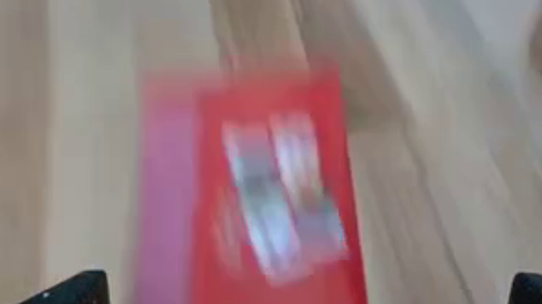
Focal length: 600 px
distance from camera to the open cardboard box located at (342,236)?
I don't see an open cardboard box.
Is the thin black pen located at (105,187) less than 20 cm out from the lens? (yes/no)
This photo doesn't show any thin black pen.
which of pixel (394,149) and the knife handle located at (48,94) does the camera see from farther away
I'd need a view that shows the knife handle, and this one doesn't.
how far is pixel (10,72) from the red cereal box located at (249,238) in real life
About 27.3 cm.
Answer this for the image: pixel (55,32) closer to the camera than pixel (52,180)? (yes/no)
No.
